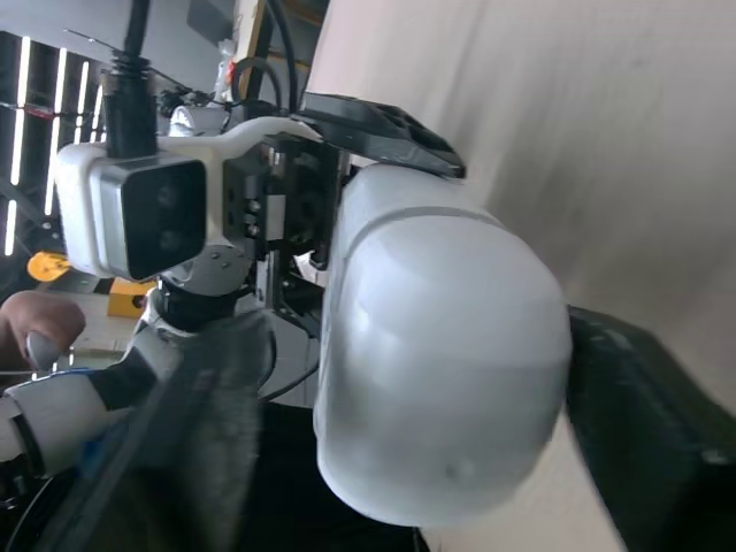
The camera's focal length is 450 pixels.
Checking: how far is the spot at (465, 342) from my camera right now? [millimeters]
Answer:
72 mm.
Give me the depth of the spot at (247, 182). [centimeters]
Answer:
17.5 cm.
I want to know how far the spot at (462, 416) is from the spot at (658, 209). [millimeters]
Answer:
99 mm.
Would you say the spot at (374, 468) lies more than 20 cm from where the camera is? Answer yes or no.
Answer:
No.
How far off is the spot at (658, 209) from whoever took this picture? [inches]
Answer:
5.2 in.
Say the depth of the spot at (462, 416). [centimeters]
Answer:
7.4 cm.
